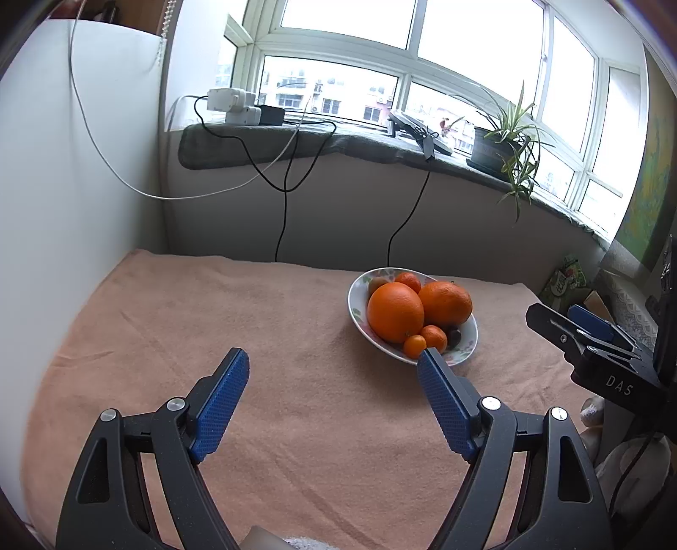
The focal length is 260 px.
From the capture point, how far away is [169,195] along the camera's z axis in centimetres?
43.5

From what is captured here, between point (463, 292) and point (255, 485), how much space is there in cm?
30.2

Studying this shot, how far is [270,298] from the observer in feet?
1.076

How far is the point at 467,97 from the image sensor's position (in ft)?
3.056

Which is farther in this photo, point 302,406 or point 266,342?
point 266,342

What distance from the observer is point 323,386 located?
24.5 cm

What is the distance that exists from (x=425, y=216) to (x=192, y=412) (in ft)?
1.781

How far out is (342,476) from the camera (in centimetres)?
17.0

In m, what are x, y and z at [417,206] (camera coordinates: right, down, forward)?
(0.175, -0.155, 0.503)

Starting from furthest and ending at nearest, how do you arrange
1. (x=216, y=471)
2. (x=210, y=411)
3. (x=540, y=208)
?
1. (x=540, y=208)
2. (x=216, y=471)
3. (x=210, y=411)

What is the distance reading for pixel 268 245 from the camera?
1.698 ft

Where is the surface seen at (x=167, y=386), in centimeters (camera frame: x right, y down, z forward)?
(-16.2, 10.3, 20.1)

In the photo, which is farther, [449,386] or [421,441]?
[421,441]

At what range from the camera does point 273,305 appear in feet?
1.051

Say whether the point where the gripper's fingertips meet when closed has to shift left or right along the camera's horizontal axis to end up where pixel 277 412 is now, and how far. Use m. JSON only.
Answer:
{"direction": "left", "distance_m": 0.051}

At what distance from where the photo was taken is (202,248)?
1.675 feet

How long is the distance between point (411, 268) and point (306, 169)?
0.327 m

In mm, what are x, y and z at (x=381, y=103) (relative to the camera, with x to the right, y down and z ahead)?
(229, -855, 1023)

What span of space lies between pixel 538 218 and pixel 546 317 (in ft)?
2.105

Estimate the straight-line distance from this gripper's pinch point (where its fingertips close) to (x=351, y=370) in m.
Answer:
0.148

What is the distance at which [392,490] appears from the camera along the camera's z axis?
16.1 centimetres

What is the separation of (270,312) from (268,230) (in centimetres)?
24.0

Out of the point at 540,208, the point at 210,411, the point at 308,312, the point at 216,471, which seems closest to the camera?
the point at 210,411

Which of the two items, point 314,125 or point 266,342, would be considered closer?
point 266,342

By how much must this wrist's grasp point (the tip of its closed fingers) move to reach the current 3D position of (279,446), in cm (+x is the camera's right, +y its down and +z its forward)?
(-4.5, 10.4, 5.4)

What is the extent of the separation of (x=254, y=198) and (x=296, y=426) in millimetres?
401

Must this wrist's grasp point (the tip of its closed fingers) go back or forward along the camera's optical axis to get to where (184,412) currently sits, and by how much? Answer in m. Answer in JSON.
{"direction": "back", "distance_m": 0.065}
